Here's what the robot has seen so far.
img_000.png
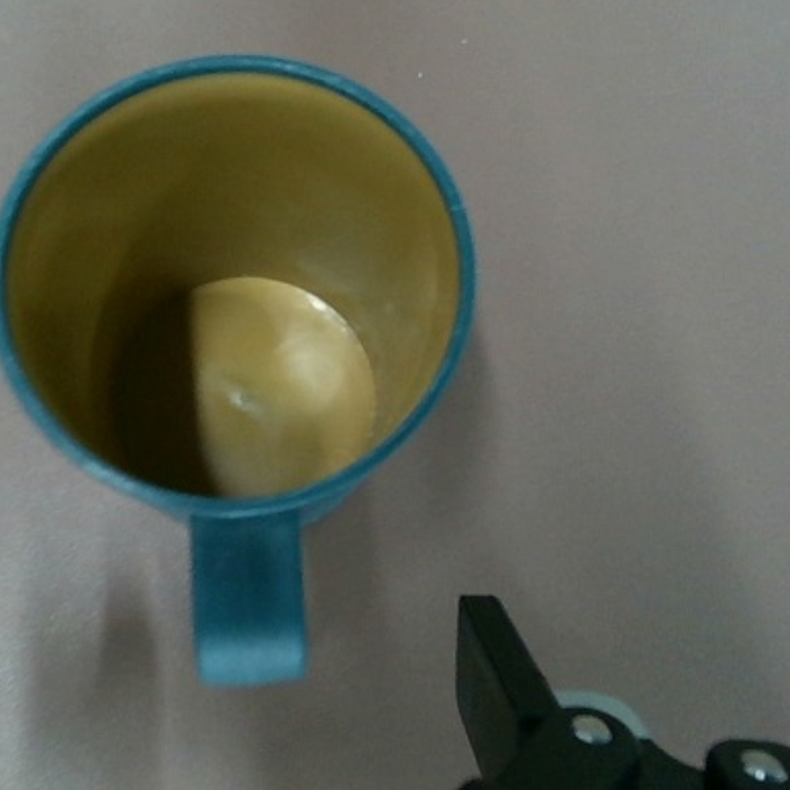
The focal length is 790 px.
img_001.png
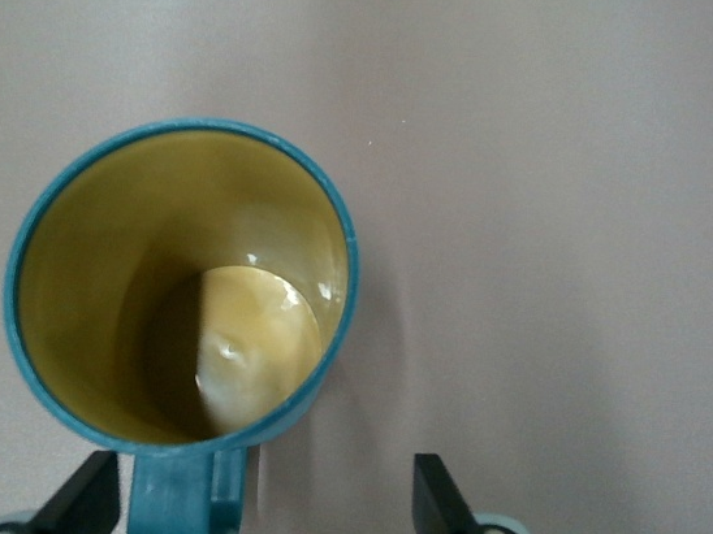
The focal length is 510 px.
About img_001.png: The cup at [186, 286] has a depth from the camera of 20.9 centimetres.
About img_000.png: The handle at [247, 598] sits 15.2 centimetres from the camera.
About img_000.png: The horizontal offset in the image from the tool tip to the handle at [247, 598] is 0.5 centimetres right.
